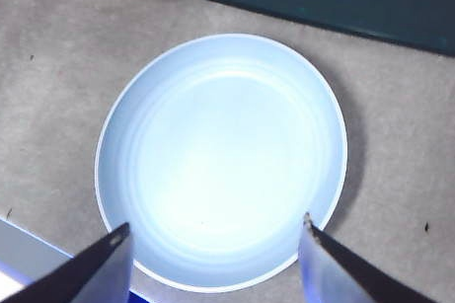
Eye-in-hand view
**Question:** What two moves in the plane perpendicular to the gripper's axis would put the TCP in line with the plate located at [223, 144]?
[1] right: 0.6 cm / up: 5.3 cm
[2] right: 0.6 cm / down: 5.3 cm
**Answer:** [2]

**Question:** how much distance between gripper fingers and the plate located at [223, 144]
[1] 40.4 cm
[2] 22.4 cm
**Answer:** [2]

